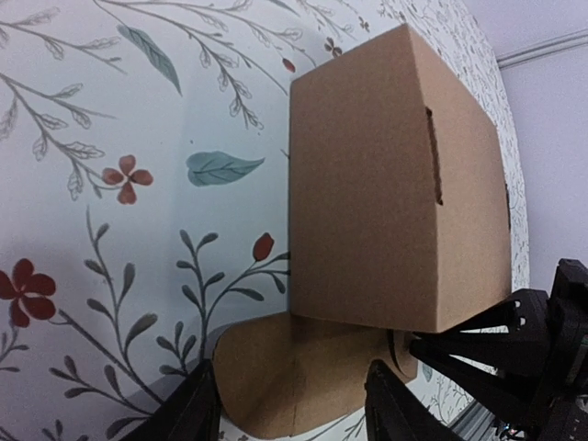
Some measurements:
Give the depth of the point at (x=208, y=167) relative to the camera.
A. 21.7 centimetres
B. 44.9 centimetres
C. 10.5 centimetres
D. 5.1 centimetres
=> C
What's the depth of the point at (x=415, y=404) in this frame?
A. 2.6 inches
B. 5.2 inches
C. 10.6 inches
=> A
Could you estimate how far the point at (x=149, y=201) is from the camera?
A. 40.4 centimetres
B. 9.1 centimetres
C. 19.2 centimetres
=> B
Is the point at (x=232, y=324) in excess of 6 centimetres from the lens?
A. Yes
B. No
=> A
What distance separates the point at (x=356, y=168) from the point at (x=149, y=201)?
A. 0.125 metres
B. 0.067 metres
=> B
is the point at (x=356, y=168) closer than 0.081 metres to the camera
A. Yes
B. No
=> B
